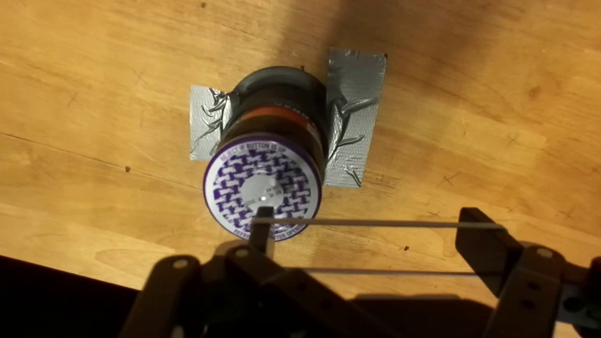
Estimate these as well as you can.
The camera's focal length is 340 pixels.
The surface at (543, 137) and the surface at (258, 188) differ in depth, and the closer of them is the surface at (258, 188).
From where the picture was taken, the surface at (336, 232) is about 13.9 in away.
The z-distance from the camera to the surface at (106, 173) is 13.1 in.
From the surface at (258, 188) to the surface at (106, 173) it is 8.6 in.
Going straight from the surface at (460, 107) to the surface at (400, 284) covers 7.8 in.
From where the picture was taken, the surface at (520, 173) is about 12.7 in away.
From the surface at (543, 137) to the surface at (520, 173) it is 1.5 in.
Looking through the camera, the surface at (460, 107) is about 11.8 in away.
